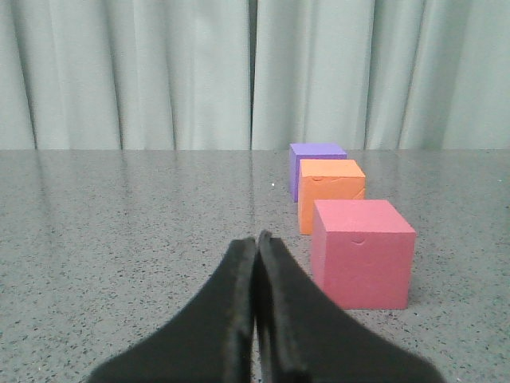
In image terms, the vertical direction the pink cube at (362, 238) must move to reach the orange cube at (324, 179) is up.
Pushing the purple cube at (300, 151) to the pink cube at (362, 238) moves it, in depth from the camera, closer
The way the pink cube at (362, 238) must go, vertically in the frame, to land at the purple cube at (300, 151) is up.
